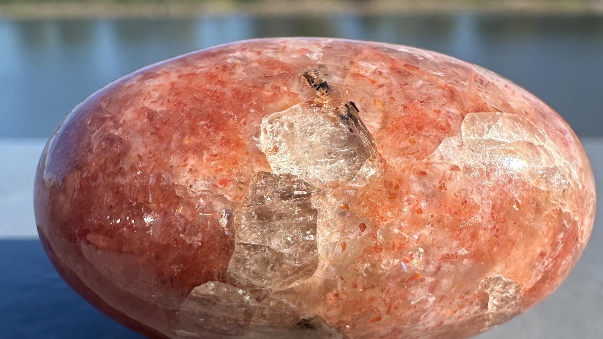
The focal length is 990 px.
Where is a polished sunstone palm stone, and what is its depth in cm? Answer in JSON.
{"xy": [314, 198], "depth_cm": 10.6}
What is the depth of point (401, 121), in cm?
11.0
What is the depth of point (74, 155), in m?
0.115
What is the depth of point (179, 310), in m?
0.111
